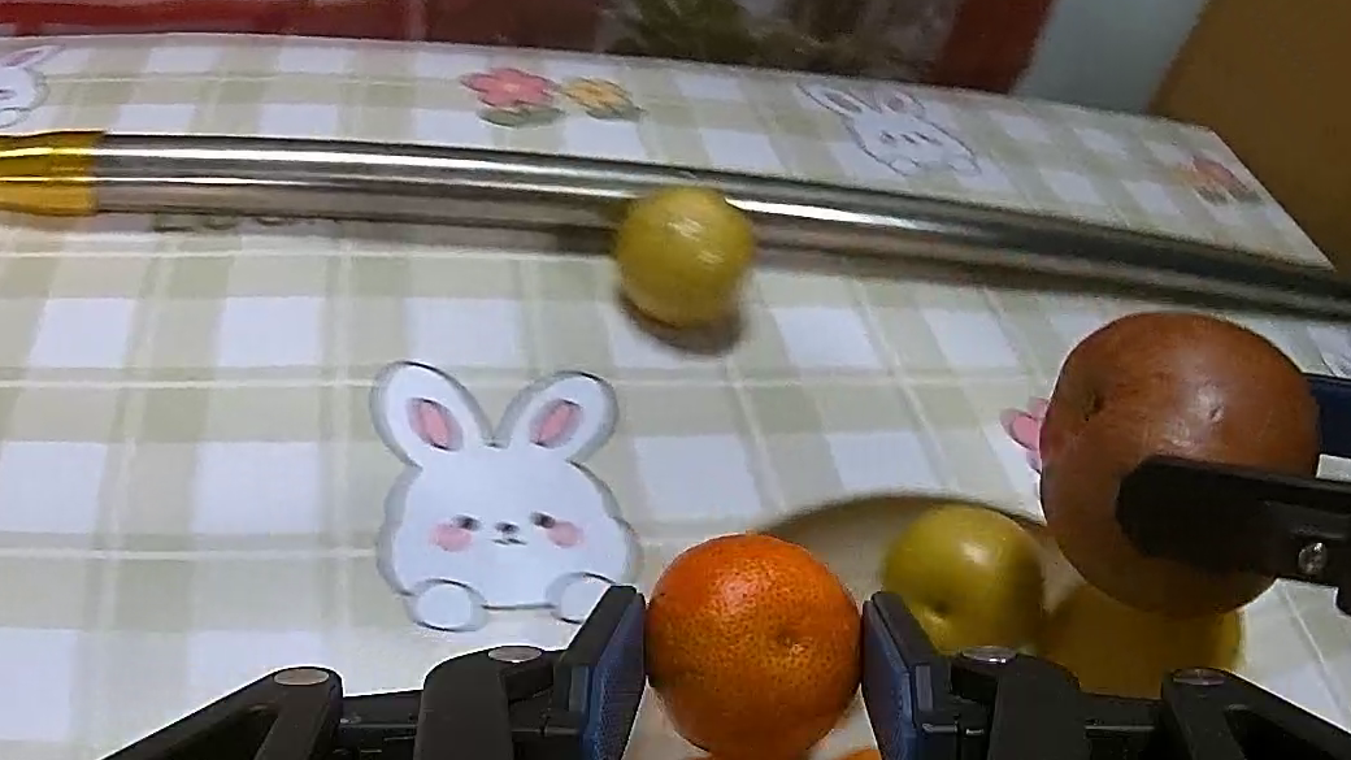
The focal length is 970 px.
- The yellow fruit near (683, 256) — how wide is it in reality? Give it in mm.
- approximately 45 millimeters
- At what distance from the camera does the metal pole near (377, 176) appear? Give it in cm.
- approximately 32.1 centimeters
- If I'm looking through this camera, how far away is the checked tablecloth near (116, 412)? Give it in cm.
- approximately 24.6 centimeters
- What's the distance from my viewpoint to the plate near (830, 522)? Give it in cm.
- approximately 26.7 centimeters
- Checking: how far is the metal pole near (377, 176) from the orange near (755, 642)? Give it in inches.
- approximately 9.8 inches
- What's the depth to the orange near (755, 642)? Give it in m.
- approximately 0.143 meters
